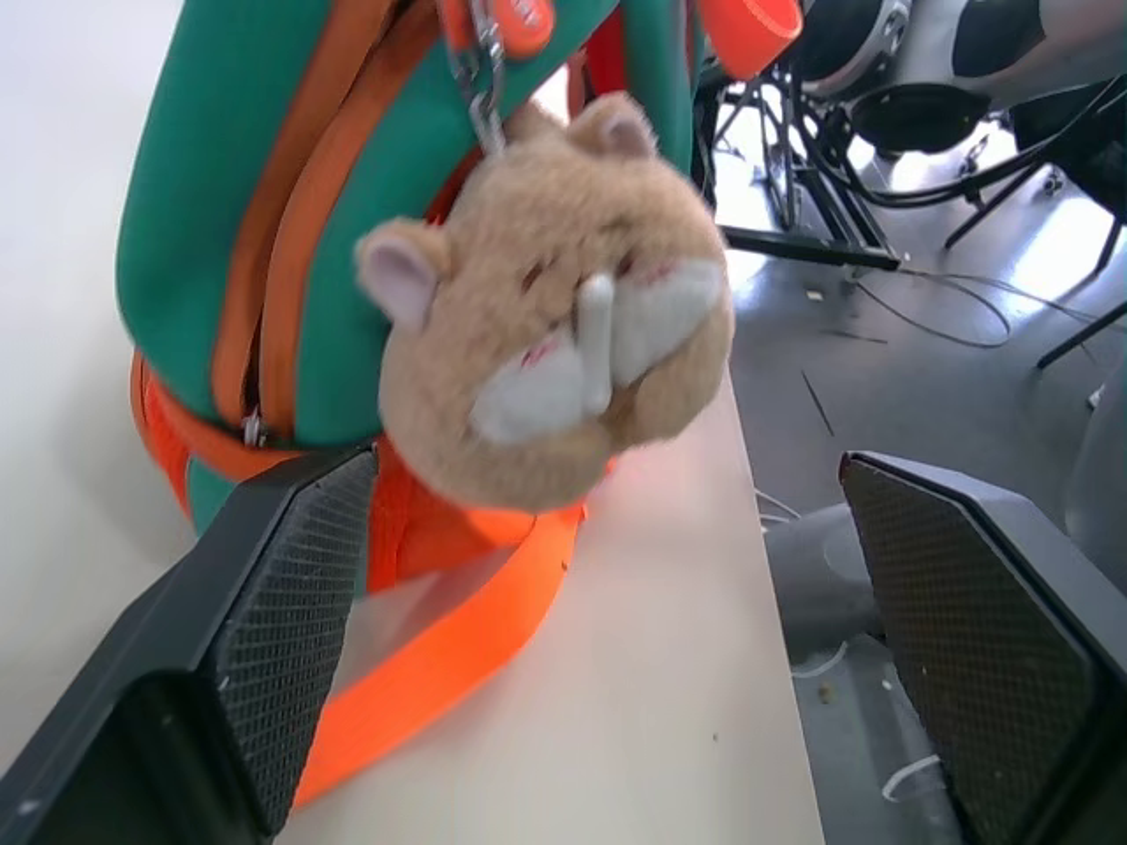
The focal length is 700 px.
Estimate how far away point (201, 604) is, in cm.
6.1
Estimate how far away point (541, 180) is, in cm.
11.6
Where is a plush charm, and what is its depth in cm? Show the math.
Position in the image: (560, 312)
Endpoints: (382, 419), (699, 203)
Size in pixels = √((699 - 382)² + (419 - 203)²) = 384 px
Actual size ≈ 7.0 cm
Distance from the camera = focal length · actual size / size in pixels = 700 · 7.0 / 384 = 12.8 cm
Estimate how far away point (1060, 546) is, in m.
0.069
